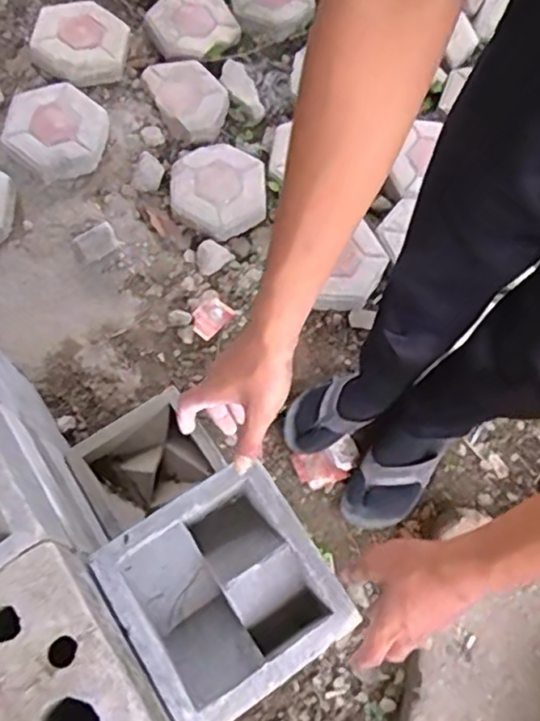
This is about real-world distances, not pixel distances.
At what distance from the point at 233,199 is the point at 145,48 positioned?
1.546 ft

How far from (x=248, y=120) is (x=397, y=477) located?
882 millimetres

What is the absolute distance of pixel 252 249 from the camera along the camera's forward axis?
1327 mm

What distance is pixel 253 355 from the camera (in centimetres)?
51.0

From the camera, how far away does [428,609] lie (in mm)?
493

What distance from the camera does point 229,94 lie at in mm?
1439

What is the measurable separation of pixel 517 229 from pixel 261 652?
0.517 metres

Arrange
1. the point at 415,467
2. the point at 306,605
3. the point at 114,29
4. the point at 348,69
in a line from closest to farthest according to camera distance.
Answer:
the point at 348,69 < the point at 306,605 < the point at 415,467 < the point at 114,29

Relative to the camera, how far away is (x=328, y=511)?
45.37 inches

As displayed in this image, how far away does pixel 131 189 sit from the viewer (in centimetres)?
133.3

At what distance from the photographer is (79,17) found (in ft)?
4.667

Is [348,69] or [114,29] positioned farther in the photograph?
[114,29]

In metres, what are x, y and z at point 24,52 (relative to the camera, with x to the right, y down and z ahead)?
(-0.565, -0.708, 1.427)

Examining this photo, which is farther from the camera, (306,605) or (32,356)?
(32,356)

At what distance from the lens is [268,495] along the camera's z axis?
0.664 metres

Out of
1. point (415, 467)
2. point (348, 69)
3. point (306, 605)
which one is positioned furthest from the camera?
point (415, 467)

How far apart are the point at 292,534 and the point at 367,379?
0.559 metres

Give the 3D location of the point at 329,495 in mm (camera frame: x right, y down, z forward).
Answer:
(108, 246, 1159)

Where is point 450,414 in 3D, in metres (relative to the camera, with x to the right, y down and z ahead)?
(0.285, 0.085, 1.006)

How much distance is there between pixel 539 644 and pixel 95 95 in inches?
53.49

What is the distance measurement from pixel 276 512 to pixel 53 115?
1048 millimetres

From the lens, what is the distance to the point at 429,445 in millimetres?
1169

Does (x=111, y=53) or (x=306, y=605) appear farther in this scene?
(x=111, y=53)
